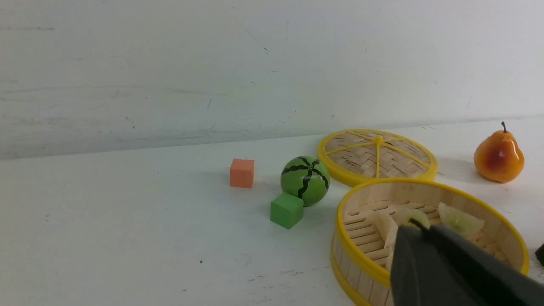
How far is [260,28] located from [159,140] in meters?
0.298

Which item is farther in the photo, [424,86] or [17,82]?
[424,86]

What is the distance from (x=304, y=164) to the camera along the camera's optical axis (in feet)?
1.871

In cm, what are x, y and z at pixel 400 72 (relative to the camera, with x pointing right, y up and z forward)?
(27.2, 18.4, 83.3)

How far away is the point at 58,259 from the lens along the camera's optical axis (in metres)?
0.479

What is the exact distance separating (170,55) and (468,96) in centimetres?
67.8

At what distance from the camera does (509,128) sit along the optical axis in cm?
89.9

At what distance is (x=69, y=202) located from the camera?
583mm

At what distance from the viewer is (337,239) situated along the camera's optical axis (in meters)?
0.461

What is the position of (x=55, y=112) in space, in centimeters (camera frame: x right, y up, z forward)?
(-39.8, 8.2, 70.2)

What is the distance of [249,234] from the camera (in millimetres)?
533

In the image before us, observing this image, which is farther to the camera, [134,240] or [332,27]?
[332,27]

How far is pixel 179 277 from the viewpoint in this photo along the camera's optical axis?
46.0 cm

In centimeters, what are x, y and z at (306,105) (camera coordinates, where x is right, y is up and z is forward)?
(6.9, 11.2, 81.6)

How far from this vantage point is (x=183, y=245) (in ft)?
1.665

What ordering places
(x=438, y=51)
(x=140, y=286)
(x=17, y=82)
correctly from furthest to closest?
(x=438, y=51) → (x=17, y=82) → (x=140, y=286)

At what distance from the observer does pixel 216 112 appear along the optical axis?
0.775 meters

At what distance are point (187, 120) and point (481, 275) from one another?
2.366 feet

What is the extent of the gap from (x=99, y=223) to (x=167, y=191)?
0.366 ft

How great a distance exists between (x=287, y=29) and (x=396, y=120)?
0.344 m

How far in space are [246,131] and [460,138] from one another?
18.48 inches

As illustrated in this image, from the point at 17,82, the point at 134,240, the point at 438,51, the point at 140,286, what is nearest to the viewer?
the point at 140,286

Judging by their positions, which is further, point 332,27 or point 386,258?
point 332,27
